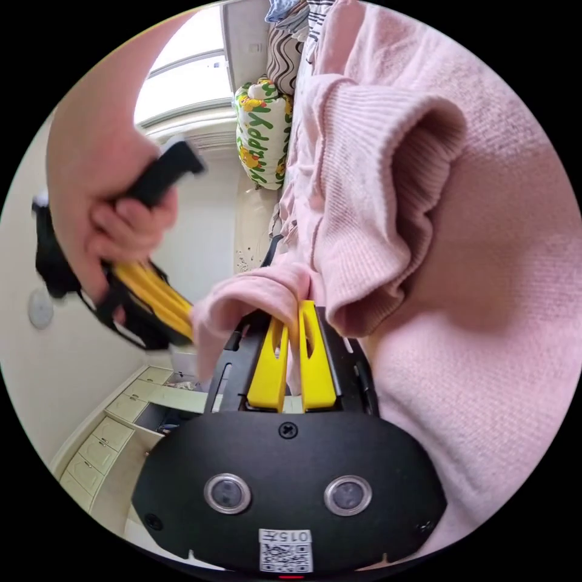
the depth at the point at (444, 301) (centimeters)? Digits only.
10.6
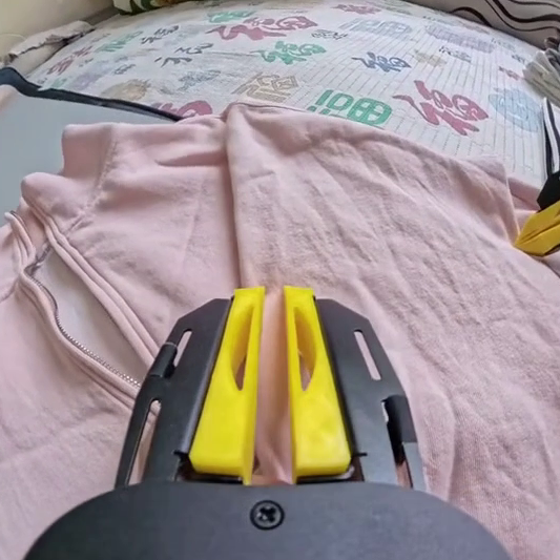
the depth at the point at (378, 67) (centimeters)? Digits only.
49.8
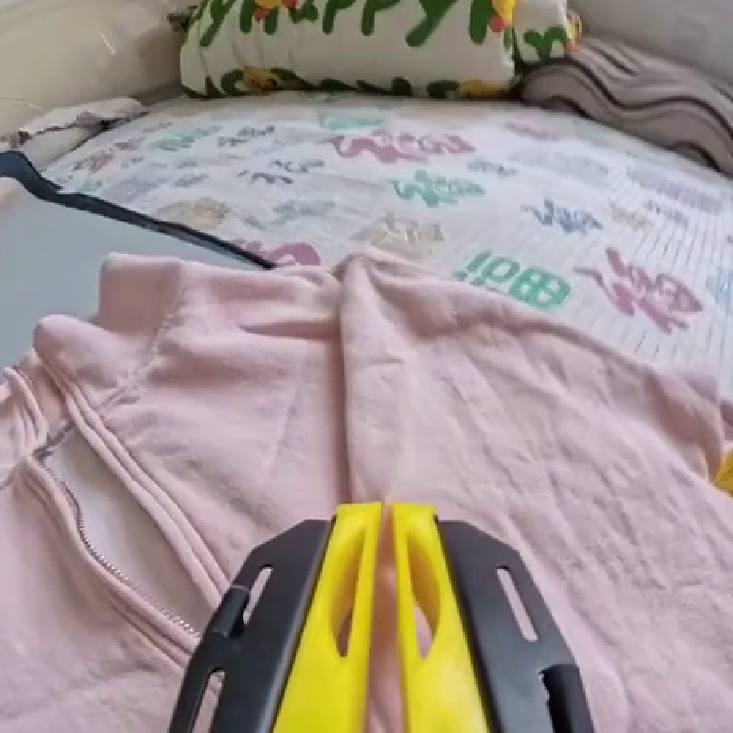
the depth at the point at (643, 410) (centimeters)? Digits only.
33.2
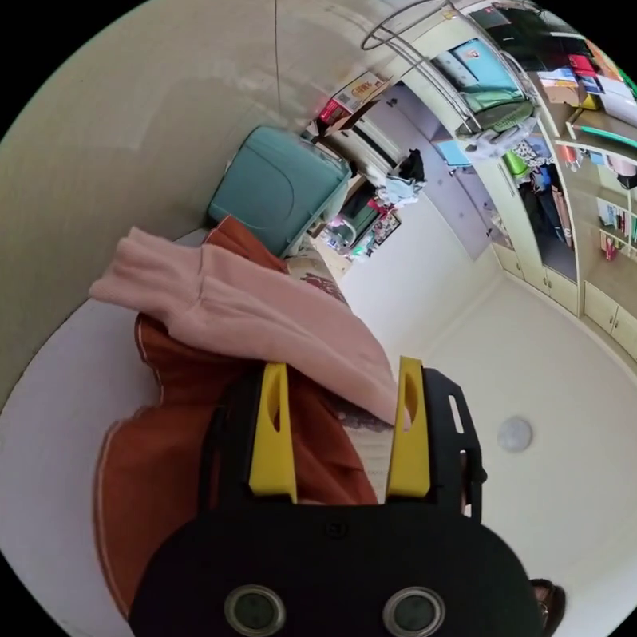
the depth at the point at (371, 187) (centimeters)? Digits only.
187.5
